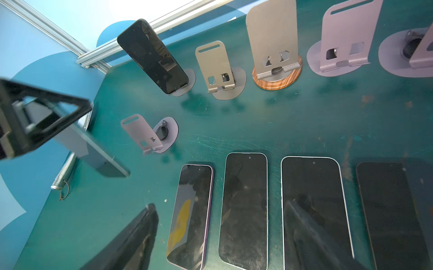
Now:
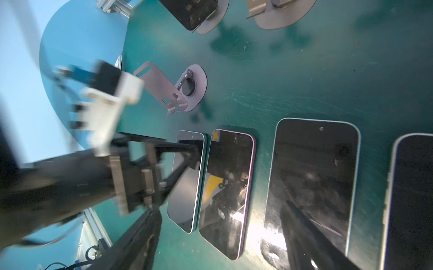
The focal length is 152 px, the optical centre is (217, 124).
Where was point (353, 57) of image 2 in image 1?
[262, 119]
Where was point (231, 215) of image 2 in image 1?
[196, 232]
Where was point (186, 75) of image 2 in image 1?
[161, 124]
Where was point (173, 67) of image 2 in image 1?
[149, 117]
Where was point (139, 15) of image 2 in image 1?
[117, 74]
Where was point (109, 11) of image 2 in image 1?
[88, 67]
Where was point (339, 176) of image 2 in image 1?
[260, 184]
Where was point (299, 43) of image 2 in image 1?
[237, 110]
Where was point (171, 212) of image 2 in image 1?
hidden
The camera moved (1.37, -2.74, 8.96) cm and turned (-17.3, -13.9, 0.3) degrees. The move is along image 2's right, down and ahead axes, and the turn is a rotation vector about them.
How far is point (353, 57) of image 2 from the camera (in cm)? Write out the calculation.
In image 1: (262, 119)
Lens distortion: small, but non-square pixels can throw off triangulation
Estimated depth ≈ 14.6 cm
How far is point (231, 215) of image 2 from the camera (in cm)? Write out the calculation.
In image 1: (196, 232)
Lens distortion: small, but non-square pixels can throw off triangulation
Estimated depth ≈ 19.6 cm
